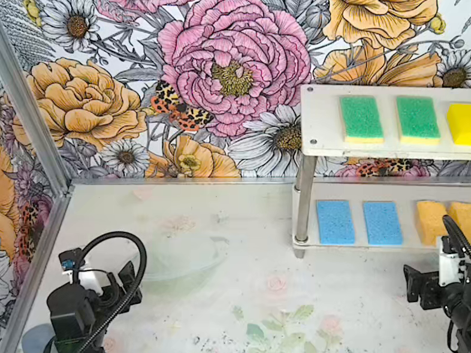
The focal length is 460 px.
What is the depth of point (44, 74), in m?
1.04
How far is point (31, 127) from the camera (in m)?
1.12
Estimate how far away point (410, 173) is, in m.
1.29
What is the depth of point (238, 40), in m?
0.98
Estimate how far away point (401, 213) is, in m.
1.08
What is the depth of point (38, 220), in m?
1.18
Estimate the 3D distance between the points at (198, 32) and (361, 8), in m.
0.34
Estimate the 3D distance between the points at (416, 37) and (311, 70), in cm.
23.4
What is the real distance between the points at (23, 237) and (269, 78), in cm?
70.1
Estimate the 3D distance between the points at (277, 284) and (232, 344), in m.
0.17
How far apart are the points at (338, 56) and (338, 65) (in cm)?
2.0
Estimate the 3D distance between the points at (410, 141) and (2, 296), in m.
0.91
